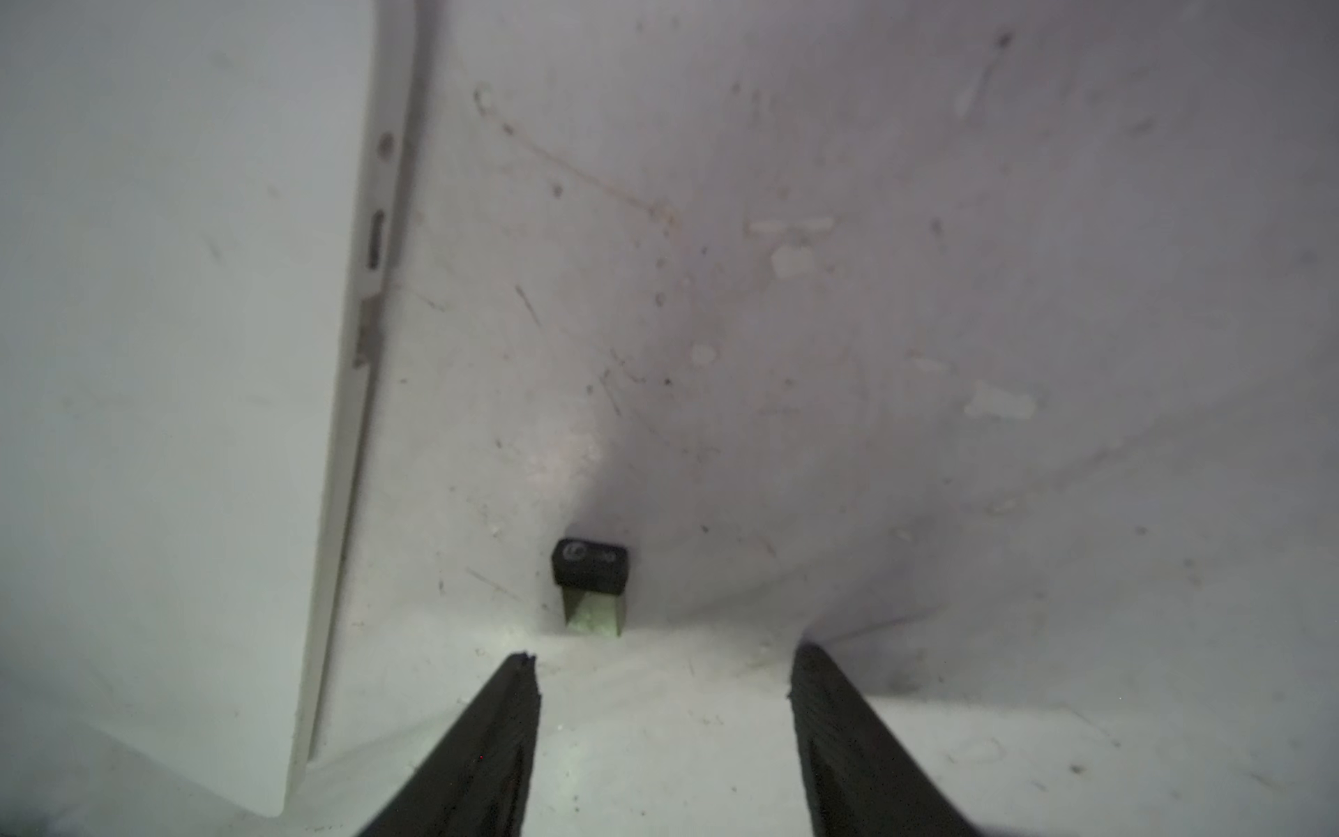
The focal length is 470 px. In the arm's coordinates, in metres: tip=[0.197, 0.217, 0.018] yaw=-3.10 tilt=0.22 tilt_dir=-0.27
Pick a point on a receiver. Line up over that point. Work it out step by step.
Receiver: pixel (591, 582)
Spot straight below the gripper: (669, 650)
Error right in the picture ≈ -0.014 m
Error up in the picture ≈ 0.019 m
Picture right, in the arm's axes = (cos(yaw), sin(yaw)) = (cos(-3.10), sin(-3.10)) = (-0.999, -0.042)
Picture up, in the arm's axes = (-sin(yaw), cos(yaw)) = (0.042, -0.999)
Move = error right × picture right + error up × picture up = -0.014 × (-0.999, -0.042) + 0.019 × (0.042, -0.999) = (0.015, -0.018) m
Target = tip + move = (0.197, 0.217) + (0.015, -0.018) = (0.212, 0.199) m
Length of the move = √(0.015² + (-0.018)²) = 0.023 m
Lined up already (within 0.02 m)? 0.023 ≥ 0.02, so no
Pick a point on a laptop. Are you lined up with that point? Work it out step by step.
Laptop: pixel (181, 361)
Spot straight below the gripper: (669, 650)
Error right in the picture ≈ -0.079 m
Error up in the picture ≈ 0.060 m
Picture right, in the arm's axes = (cos(yaw), sin(yaw)) = (cos(-3.10), sin(-3.10)) = (-0.999, -0.042)
Picture up, in the arm's axes = (-sin(yaw), cos(yaw)) = (0.042, -0.999)
Move = error right × picture right + error up × picture up = -0.079 × (-0.999, -0.042) + 0.060 × (0.042, -0.999) = (0.081, -0.057) m
Target = tip + move = (0.197, 0.217) + (0.081, -0.057) = (0.278, 0.160) m
Length of the move = √(0.081² + (-0.057)²) = 0.099 m
Lined up (within 0.02 m)? 0.099 ≥ 0.02, so no
